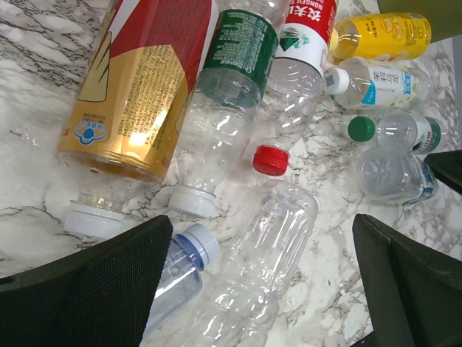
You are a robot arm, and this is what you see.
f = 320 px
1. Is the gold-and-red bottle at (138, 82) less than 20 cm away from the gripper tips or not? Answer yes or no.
Yes
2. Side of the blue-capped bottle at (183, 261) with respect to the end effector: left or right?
Left
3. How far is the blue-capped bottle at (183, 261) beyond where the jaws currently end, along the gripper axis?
~0.7 in
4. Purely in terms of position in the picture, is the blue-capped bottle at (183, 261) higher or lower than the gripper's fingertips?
Lower
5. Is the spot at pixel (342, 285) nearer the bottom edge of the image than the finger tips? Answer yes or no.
Yes
